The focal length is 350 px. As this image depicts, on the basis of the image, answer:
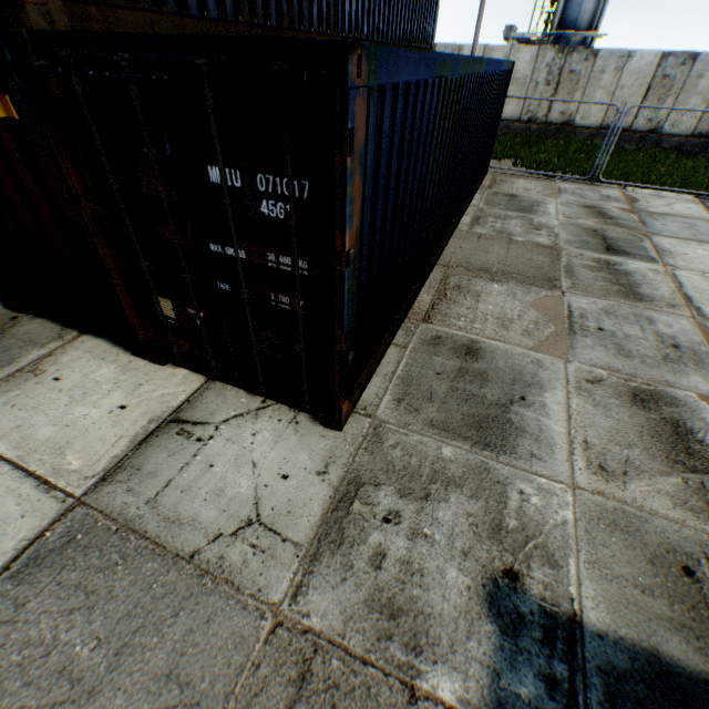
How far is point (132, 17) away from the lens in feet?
10.3

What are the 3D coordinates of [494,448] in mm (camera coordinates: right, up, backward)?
(1408, -940, -3561)

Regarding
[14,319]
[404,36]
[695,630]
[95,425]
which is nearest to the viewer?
[695,630]

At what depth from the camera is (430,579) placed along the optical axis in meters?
2.64

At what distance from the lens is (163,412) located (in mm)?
3756

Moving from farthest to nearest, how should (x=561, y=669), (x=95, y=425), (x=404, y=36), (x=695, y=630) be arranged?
(x=404, y=36), (x=95, y=425), (x=695, y=630), (x=561, y=669)

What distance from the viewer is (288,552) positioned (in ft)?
9.02

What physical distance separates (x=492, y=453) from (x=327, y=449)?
163 centimetres

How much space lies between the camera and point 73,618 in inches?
93.8

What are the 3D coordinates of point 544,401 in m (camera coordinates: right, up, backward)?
(2.19, -0.54, -4.08)

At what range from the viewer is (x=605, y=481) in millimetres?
3318

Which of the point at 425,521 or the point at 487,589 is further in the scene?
the point at 425,521

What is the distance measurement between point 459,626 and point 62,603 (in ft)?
8.97

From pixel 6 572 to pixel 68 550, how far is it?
0.38 metres

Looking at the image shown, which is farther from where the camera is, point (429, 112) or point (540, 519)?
point (429, 112)

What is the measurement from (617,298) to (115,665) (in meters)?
7.58

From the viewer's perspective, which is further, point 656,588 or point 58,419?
point 58,419

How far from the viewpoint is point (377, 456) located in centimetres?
343

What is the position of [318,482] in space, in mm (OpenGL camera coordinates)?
(-326, -1157, -3205)

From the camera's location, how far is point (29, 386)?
3.98 meters

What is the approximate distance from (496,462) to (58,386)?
189 inches

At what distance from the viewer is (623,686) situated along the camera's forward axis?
7.29 ft

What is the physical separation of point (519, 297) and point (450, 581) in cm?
464
